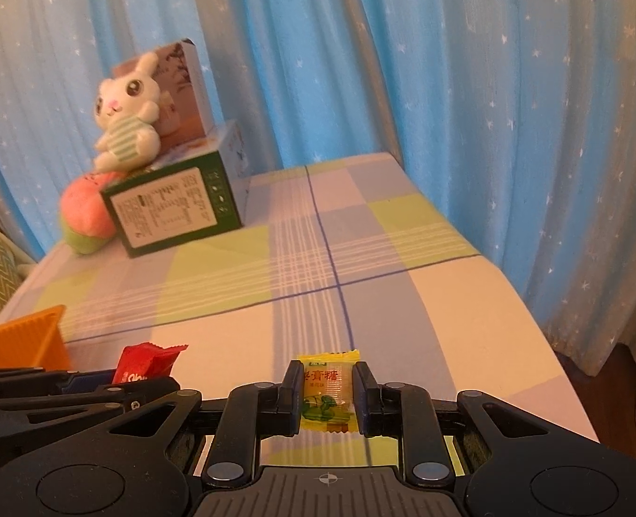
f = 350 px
1. Depth-wise, the spot at pixel (81,247) or the spot at pixel (412,80): which comes first?
A. the spot at pixel (412,80) B. the spot at pixel (81,247)
B.
2. Please identify which of the spot at pixel (536,217) and the spot at pixel (102,214) is nearest the camera.
A. the spot at pixel (536,217) B. the spot at pixel (102,214)
B.
3. distance the spot at pixel (412,80) and the spot at pixel (536,217)
A. 0.924 m B. 0.238 m C. 1.818 m D. 0.469 m
D.
4. I want to know how far the spot at pixel (361,506) is from the camera.
A. 0.023 m B. 0.046 m
B.
5. In this picture, how far from the camera is the spot at pixel (178,413)?
A. 0.161 m B. 0.075 m C. 0.344 m D. 0.735 m
B.
6. What's the depth to the spot at pixel (440,198)?
A. 0.826 m B. 1.198 m
A.
